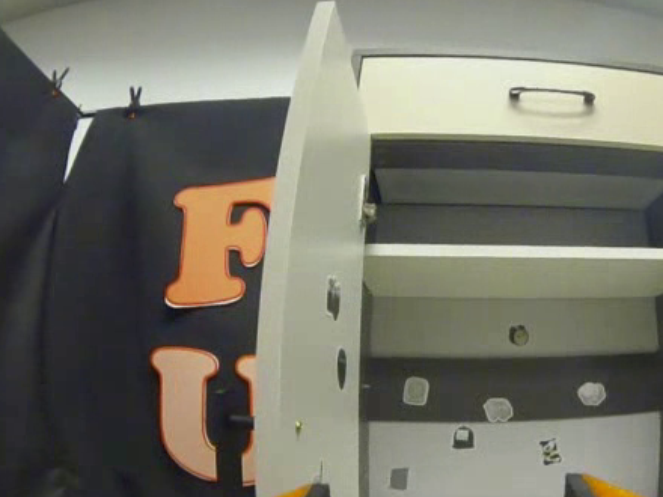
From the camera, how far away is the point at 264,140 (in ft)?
1.095

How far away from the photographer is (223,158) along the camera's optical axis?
0.332 metres

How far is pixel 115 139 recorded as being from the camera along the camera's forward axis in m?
0.356

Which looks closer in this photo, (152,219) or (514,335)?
(514,335)

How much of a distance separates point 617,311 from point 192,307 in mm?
260

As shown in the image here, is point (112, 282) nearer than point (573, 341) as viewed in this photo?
No

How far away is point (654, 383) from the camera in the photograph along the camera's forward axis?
222 mm

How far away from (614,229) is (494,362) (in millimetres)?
120

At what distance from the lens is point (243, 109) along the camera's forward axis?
1.141ft

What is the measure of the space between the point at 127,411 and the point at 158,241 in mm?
131

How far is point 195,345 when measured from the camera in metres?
0.290

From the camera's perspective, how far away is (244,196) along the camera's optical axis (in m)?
0.318

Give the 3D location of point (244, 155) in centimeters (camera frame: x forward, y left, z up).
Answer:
(33.0, 6.3, 7.3)

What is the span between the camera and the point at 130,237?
1.059ft

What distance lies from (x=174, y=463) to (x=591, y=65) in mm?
358

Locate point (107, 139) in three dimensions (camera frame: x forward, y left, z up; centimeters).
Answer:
(35.8, 18.8, 10.0)

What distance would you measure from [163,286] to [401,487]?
0.203 m

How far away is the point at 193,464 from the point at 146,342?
0.093 meters

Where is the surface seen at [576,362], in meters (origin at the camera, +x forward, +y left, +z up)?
(0.238, -0.135, -0.073)

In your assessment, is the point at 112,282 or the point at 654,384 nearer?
the point at 654,384

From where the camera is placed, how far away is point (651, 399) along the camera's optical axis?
22.0 centimetres
